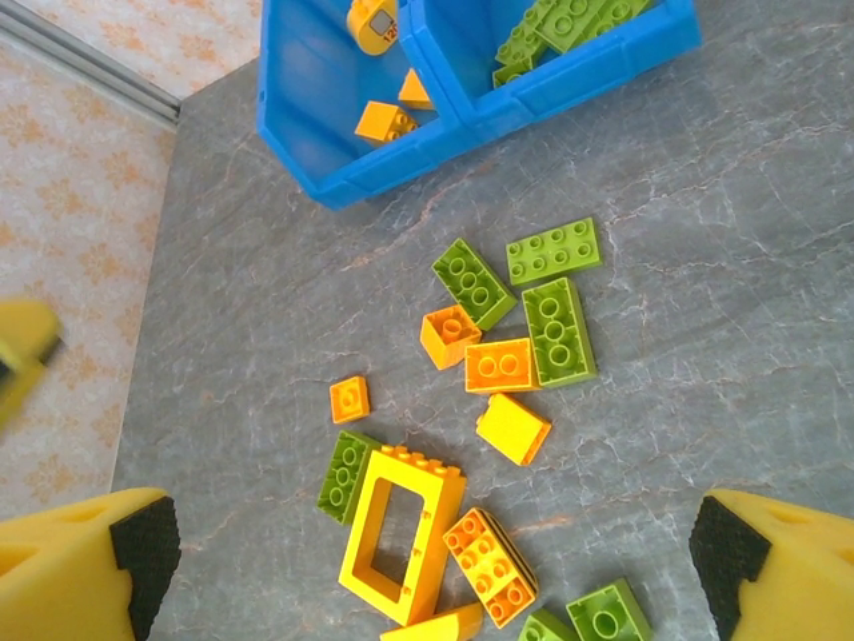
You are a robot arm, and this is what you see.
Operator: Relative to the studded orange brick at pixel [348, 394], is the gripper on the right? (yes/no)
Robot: Yes
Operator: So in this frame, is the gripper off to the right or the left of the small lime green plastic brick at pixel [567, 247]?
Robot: Left
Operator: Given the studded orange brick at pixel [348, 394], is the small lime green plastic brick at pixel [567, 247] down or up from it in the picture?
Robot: Up
